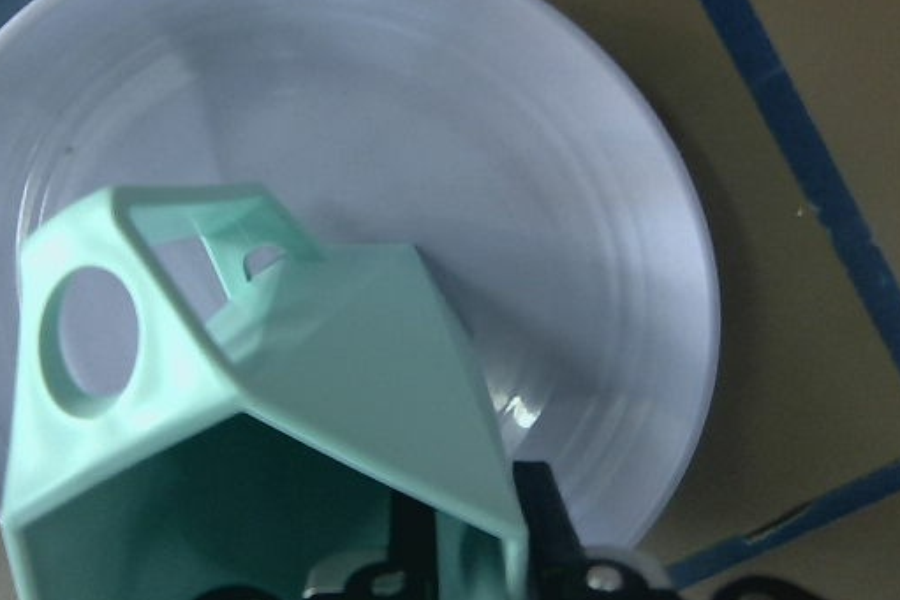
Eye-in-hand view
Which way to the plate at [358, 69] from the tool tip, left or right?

Left

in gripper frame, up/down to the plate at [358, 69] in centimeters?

9 cm up

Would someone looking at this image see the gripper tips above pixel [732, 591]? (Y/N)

Y

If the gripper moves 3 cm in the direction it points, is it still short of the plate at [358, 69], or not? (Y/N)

Y

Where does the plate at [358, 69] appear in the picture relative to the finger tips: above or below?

Above

